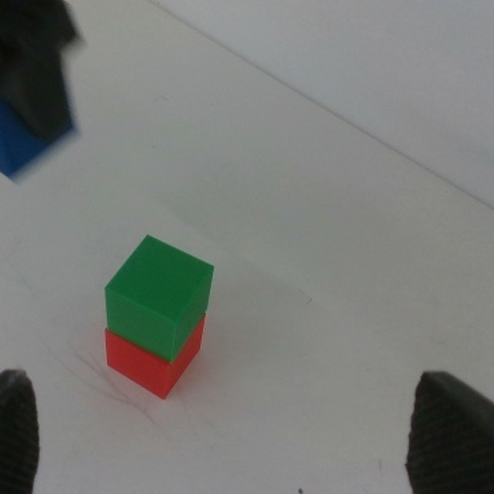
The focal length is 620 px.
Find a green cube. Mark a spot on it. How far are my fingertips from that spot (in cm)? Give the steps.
Where the fingertips would meet: pixel (229, 411), depth ≈ 11.9 cm
Green cube: pixel (159, 283), depth ≈ 38.4 cm
Ahead = object depth − fingertip depth = 38.4 − 11.9 = 26.5 cm
Right of the fingertips ≈ -2.8 cm
Down from the fingertips ≈ -0.8 cm
Straight-line distance = √(ahead² + right² + down²) = √(26.5² + (-2.8)² + (-0.8)²) = 26.7 cm
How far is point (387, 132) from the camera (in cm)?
63.0
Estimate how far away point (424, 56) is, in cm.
55.6
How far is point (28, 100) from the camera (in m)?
0.286
